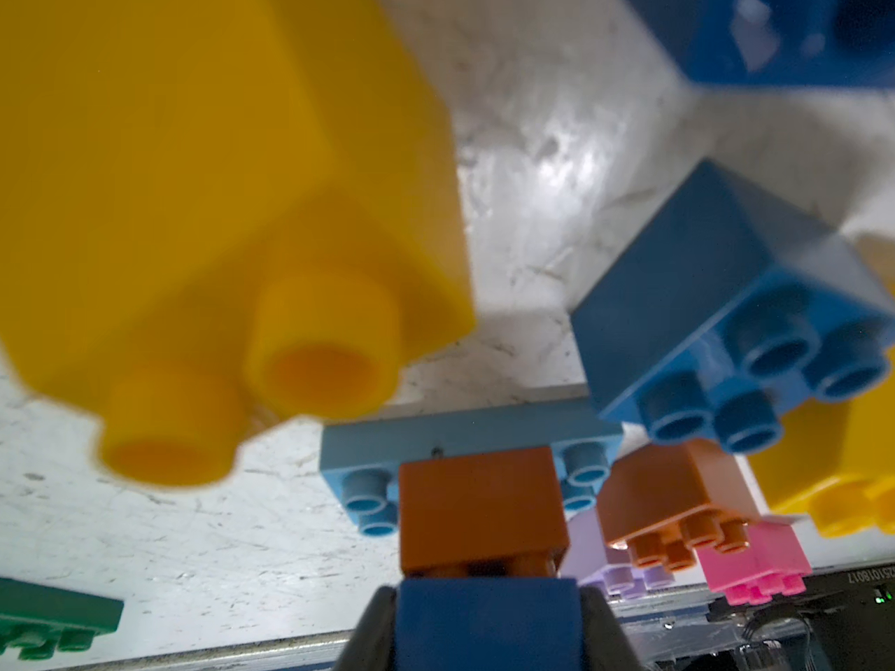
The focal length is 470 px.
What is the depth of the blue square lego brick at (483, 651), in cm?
7.2
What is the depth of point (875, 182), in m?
0.066
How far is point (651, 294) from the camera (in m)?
0.064
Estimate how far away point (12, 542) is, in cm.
12.2
